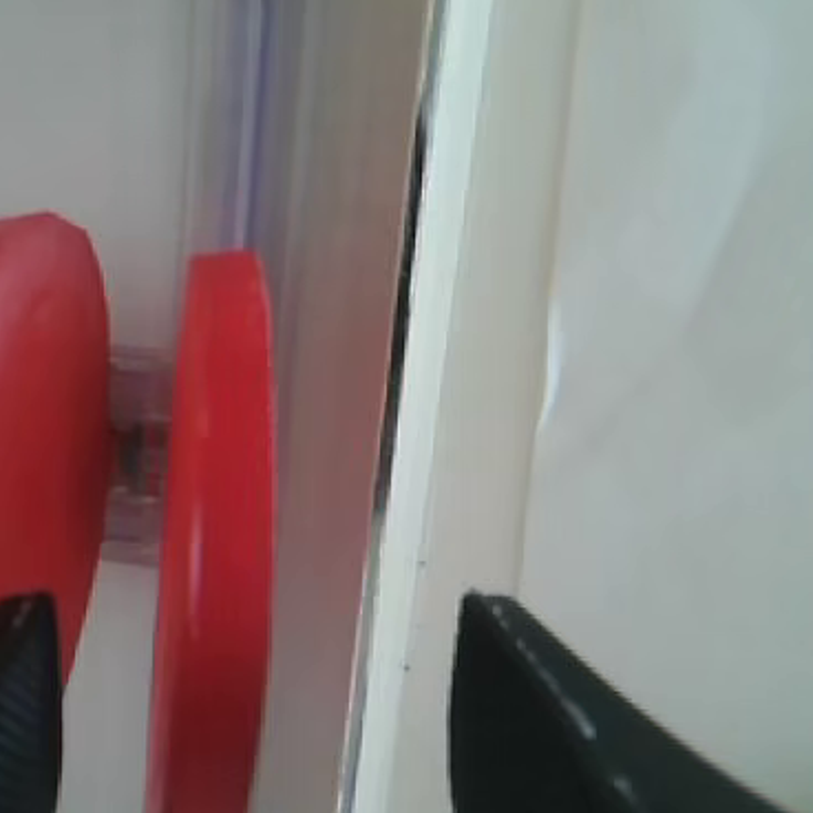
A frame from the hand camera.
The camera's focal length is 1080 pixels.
Is the gripper's aim off the tray @ (310, 460) by no more than 0.034m?
Answer: yes
